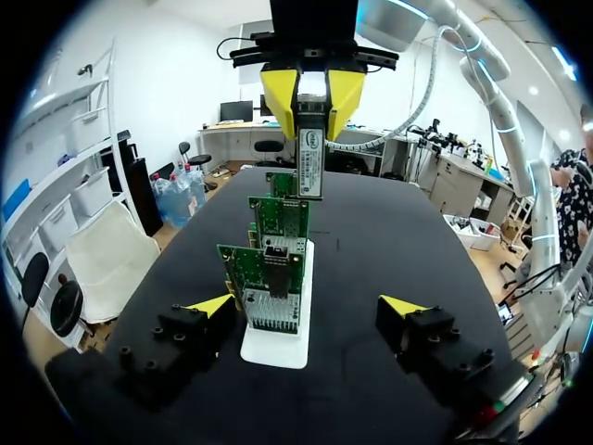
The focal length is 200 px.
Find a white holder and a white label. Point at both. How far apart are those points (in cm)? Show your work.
White holder: pixel (279, 349), depth ≈ 19.8 cm
White label: pixel (309, 138), depth ≈ 10.9 cm
Offset in the image plane ≈ 20.3 cm
Depth offset = 19.8 - 10.9 = 8.9 cm
Straight-line distance = √(offset in the image plane² + depth offset²) = √(20.3² + 8.9²) = 22.2 cm
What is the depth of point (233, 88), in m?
2.509
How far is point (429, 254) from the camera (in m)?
0.352
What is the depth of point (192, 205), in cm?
167.6
